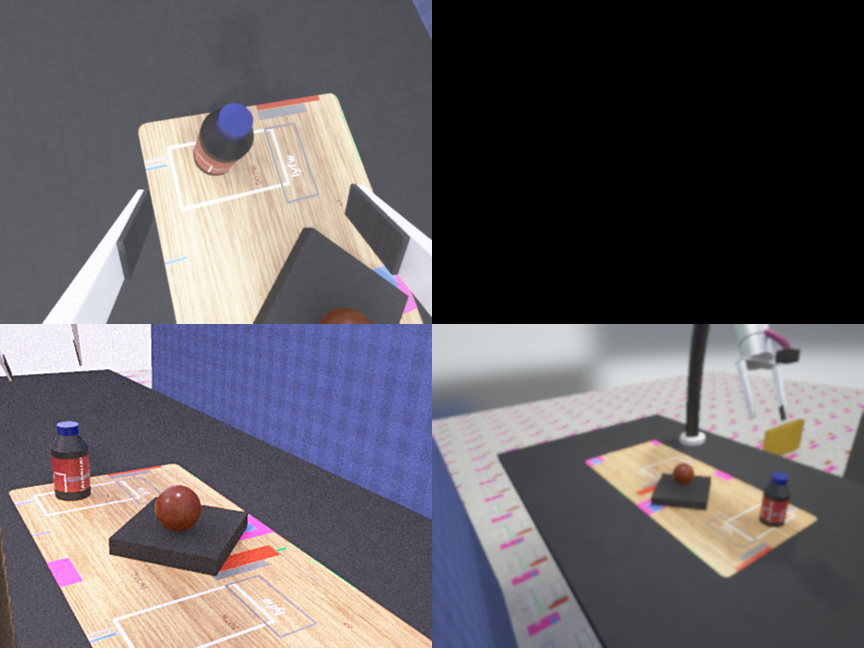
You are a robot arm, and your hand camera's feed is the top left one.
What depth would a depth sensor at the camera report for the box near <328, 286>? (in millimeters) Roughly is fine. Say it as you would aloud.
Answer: two hundred eighty-three millimetres
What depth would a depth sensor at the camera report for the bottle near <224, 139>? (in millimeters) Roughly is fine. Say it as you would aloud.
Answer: two hundred twenty-eight millimetres
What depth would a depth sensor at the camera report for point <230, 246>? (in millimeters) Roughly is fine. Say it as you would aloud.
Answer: two hundred ninety-eight millimetres
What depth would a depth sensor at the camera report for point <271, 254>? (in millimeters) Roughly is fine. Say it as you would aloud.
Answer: three hundred five millimetres
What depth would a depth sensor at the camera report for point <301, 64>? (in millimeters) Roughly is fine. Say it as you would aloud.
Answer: three hundred eighty-three millimetres
